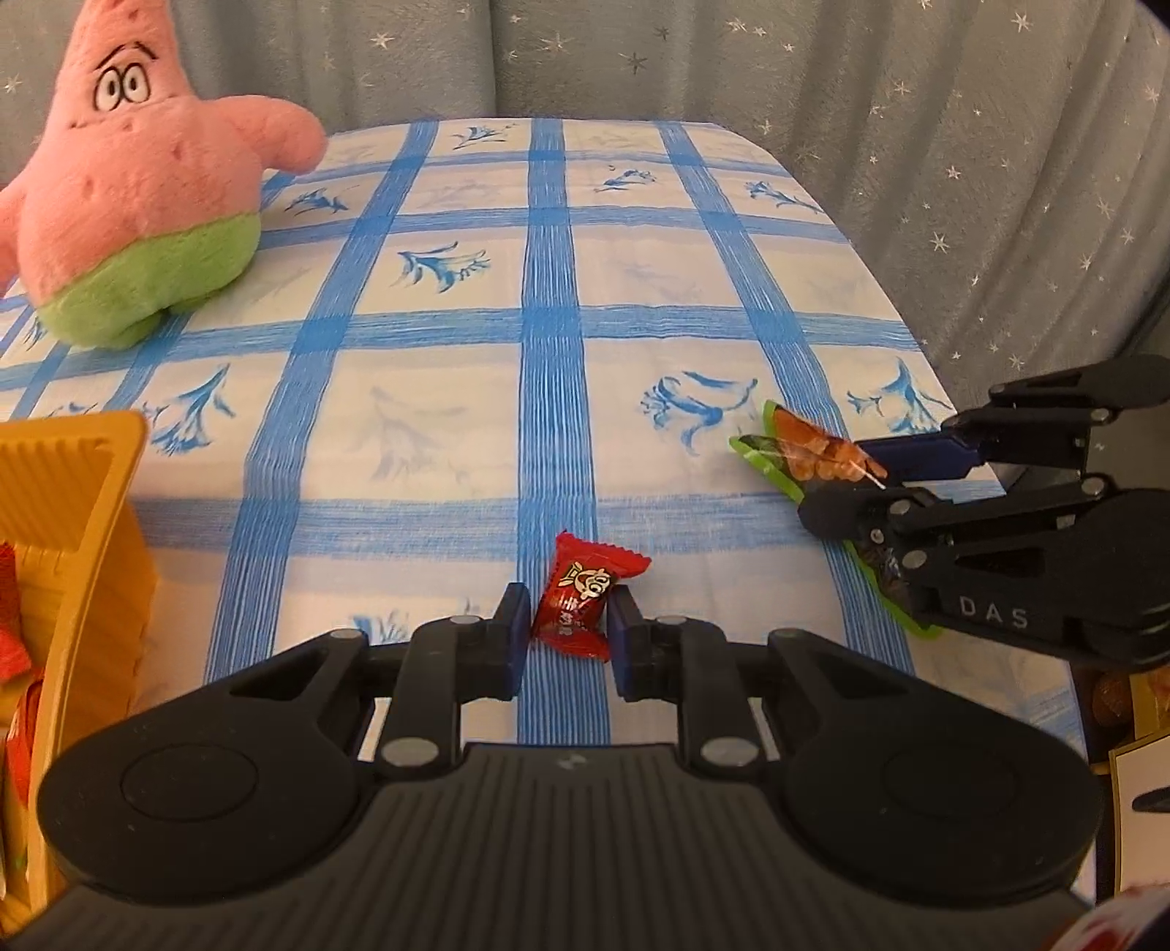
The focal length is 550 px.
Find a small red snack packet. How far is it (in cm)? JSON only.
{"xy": [570, 609], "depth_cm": 14.7}
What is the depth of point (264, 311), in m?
0.262
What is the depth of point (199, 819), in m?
0.041
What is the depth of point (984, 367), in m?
0.821
